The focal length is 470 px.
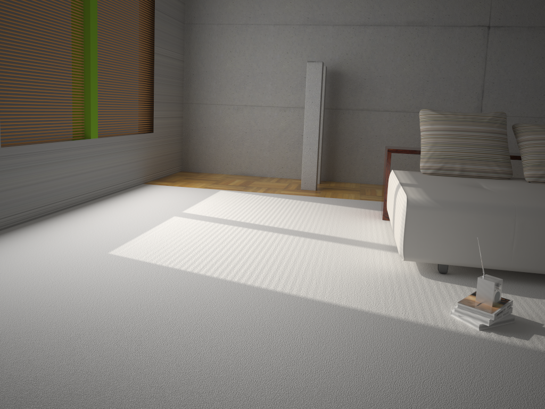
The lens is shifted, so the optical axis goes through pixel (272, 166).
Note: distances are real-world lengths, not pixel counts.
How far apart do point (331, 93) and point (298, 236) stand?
3.53 m

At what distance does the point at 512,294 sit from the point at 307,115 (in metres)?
3.75

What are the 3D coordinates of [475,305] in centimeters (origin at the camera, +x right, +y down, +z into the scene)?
(104, 71, 242)

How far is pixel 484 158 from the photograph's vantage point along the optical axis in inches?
164

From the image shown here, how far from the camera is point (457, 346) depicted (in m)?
2.18

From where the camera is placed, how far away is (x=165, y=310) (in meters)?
2.44

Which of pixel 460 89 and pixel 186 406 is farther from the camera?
pixel 460 89

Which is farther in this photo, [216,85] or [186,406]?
[216,85]

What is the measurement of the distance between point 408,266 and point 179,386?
2006 millimetres

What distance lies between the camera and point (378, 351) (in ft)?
6.90

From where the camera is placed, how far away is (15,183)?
3.89m

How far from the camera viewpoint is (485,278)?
2.46 metres

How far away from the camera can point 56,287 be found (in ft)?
8.78

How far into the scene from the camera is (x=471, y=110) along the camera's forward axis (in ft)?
21.9

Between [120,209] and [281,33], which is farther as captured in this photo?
[281,33]

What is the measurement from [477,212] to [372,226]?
1487 millimetres

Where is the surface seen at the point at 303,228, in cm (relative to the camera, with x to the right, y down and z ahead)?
(28, 55, 425)

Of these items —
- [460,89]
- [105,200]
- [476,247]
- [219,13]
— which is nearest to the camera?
[476,247]

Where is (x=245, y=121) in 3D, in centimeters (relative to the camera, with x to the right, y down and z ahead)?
(-43, -70, 730)

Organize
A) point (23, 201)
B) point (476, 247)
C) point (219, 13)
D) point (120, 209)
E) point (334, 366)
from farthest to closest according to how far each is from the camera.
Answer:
1. point (219, 13)
2. point (120, 209)
3. point (23, 201)
4. point (476, 247)
5. point (334, 366)

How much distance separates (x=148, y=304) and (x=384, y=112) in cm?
520

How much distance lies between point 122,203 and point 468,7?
5.27 m

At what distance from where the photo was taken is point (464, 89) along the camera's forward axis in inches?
262
